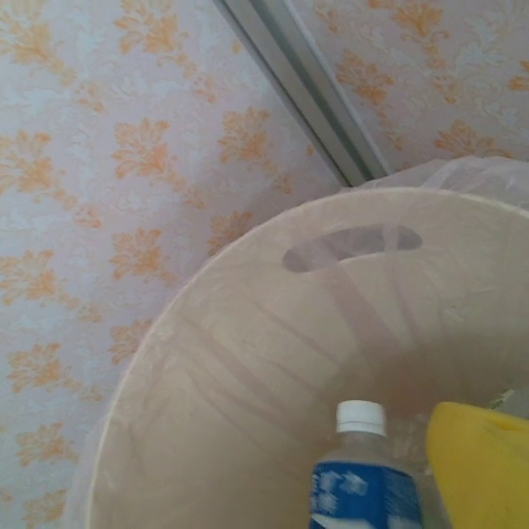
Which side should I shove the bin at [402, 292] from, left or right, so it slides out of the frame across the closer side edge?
left

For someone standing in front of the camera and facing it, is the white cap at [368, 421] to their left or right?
left

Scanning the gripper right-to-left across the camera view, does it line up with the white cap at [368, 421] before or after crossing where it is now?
before

